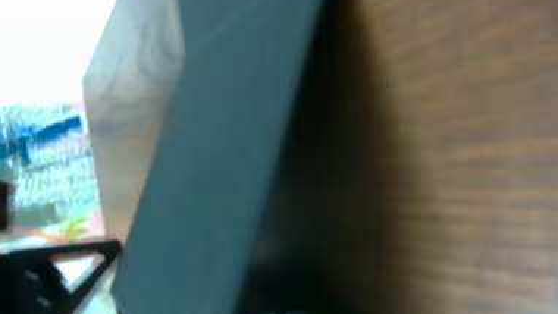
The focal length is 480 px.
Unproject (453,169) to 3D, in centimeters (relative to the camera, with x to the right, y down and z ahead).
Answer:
(5.5, 0.4, 15.2)

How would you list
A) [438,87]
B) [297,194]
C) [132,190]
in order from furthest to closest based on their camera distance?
[132,190] > [297,194] > [438,87]

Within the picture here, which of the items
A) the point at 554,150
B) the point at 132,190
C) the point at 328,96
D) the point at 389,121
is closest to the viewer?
the point at 554,150

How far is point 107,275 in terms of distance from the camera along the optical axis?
14.44 inches

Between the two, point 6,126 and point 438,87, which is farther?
point 6,126

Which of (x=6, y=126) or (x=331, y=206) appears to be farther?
(x=6, y=126)

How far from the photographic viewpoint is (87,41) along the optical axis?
0.786 m

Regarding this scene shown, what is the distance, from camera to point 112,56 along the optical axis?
0.621 meters

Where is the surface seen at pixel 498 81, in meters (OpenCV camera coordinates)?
(0.061, -0.021, 0.134)

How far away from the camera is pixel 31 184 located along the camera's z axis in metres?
1.123

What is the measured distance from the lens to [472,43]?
14.0 cm

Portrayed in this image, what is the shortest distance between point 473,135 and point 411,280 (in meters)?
0.062

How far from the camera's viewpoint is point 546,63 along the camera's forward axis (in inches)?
4.77

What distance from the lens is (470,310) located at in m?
0.152

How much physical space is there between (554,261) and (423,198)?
48 mm

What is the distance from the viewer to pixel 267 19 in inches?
8.58

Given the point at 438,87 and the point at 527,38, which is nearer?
the point at 527,38

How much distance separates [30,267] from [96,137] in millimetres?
535

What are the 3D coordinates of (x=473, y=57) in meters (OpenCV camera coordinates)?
(0.057, -0.029, 0.140)

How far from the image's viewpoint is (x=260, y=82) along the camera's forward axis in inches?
7.70

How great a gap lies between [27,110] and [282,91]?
1.119 m

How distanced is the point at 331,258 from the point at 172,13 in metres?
0.249

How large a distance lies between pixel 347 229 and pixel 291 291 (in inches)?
2.79
